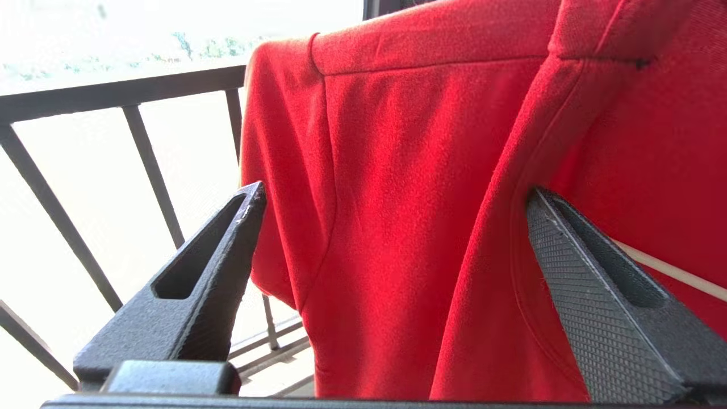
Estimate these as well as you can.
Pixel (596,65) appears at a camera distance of 10 cm.
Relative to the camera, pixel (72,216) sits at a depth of 52 cm.
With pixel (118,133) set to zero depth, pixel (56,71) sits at -7 cm.
